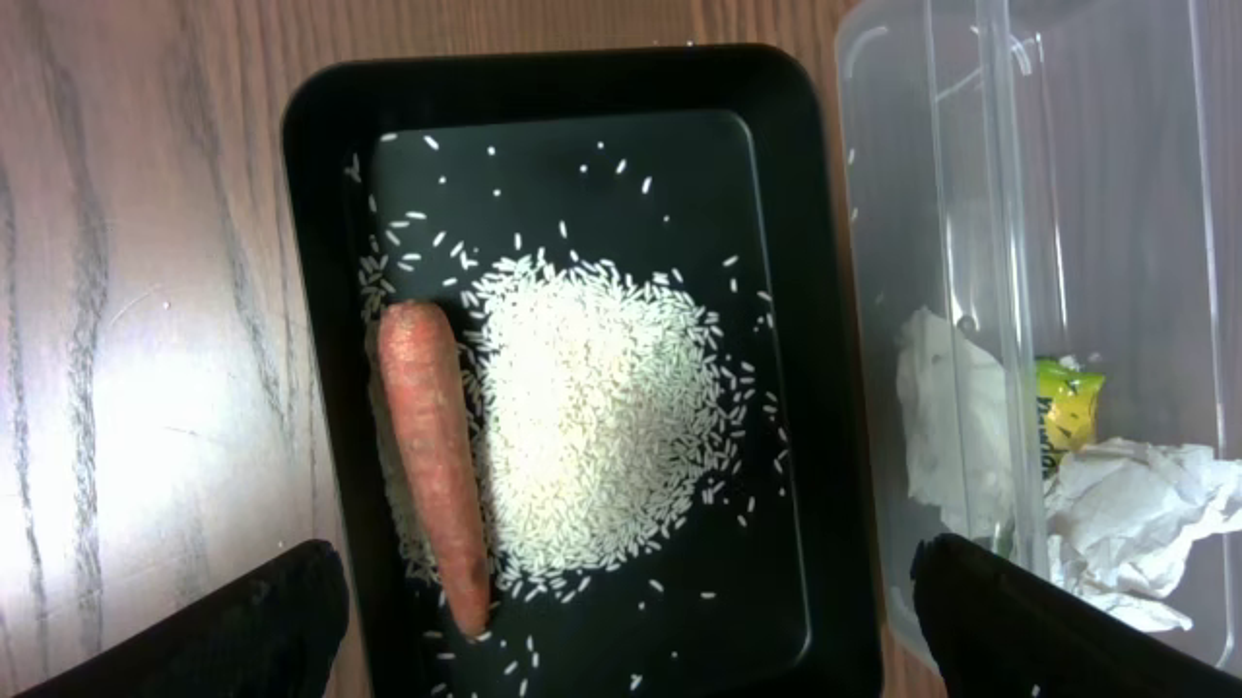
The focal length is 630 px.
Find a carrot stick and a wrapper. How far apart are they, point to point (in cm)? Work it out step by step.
Carrot stick: at (431, 456), depth ≈ 22.0 cm
Wrapper: at (1068, 404), depth ≈ 29.9 cm
Difference in the image plane ≈ 28.0 cm
Depth difference = 29.9 - 22.0 = 7.9 cm
Total distance = √(difference in the image plane² + depth difference²) = √(28.0² + 7.9²) = 29.1 cm
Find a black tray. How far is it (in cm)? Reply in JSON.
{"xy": [311, 231], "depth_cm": 20.7}
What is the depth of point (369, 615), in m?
0.216
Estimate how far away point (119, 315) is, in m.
0.222
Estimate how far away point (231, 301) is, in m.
0.230
